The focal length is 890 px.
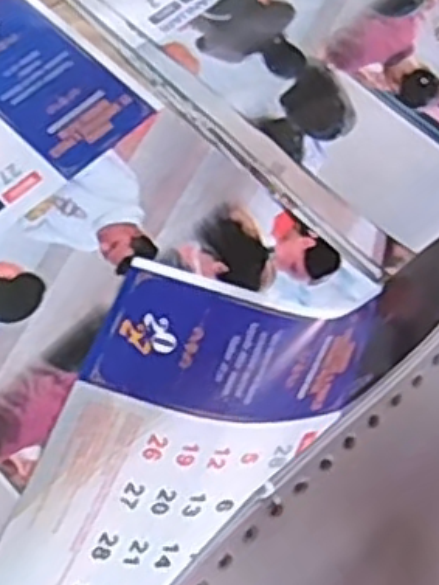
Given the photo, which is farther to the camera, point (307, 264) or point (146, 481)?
point (307, 264)

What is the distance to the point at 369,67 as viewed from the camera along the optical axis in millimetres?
757

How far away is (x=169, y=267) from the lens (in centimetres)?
68.9

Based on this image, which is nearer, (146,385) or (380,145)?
(146,385)

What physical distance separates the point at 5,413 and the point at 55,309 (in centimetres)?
8.3

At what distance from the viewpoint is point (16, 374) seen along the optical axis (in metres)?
0.66

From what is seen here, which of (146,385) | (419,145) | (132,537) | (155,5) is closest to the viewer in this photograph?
(132,537)

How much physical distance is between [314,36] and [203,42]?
0.10m

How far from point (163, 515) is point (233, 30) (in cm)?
42.8

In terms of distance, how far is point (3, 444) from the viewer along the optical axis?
25.29 inches

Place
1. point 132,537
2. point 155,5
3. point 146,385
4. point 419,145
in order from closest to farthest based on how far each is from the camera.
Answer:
point 132,537 → point 146,385 → point 419,145 → point 155,5

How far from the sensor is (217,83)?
75.8 centimetres

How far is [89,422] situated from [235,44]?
0.35 meters

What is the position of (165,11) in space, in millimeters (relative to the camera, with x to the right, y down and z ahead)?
(-49, -254, 800)

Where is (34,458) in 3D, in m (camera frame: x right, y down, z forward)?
(-0.124, 0.112, 0.636)

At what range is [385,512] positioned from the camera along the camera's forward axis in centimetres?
24.5

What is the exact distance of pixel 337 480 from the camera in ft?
0.75

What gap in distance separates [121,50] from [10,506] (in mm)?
392

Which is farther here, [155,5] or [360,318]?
[155,5]

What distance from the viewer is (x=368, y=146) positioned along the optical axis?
72.1 cm

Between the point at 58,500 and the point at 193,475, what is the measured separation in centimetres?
9.3

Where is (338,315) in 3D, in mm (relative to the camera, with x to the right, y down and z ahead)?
(88, 17, 650)

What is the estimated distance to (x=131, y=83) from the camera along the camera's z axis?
0.77 metres
